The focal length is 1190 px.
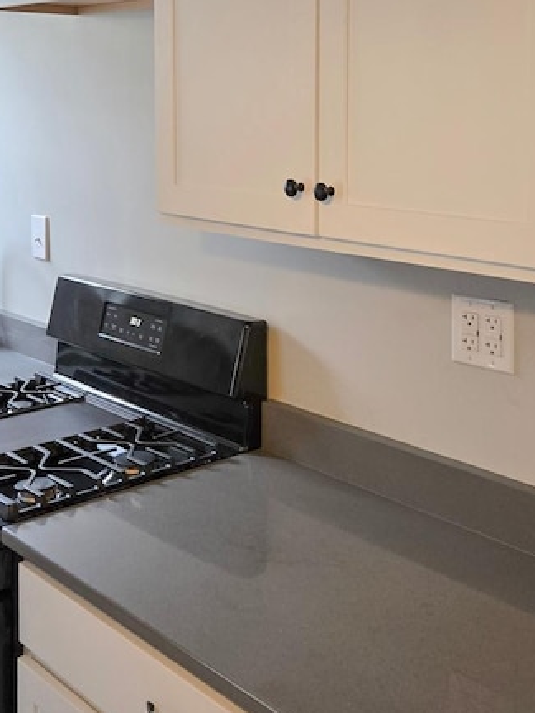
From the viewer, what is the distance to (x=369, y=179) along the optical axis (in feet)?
5.38

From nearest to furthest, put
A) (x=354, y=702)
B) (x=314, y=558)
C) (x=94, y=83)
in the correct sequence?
(x=354, y=702) → (x=314, y=558) → (x=94, y=83)

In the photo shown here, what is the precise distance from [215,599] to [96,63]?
1478 millimetres

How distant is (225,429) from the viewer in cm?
230

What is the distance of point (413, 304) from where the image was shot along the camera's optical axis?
76.6 inches

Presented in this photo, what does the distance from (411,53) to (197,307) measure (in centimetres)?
94

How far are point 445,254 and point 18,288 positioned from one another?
176 centimetres

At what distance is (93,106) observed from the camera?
2.70 meters

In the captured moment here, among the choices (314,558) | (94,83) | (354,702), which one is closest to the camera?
(354,702)

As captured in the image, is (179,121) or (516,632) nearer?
(516,632)

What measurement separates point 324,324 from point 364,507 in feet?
1.17

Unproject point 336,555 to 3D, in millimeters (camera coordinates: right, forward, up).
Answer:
(102, 1768, -298)

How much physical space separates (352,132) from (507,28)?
0.97 feet

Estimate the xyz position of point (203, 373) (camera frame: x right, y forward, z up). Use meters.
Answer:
(-0.13, 2.32, -0.03)

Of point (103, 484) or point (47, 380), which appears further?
point (47, 380)

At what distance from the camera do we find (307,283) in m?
2.16

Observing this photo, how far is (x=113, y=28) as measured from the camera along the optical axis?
2589 mm

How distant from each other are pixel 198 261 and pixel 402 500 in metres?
0.72

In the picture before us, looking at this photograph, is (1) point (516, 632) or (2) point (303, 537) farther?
(2) point (303, 537)

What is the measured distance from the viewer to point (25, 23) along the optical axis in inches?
115

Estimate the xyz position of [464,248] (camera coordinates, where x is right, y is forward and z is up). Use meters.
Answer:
(0.25, 1.51, 0.14)

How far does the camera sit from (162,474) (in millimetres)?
2108

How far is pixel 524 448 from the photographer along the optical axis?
1801mm
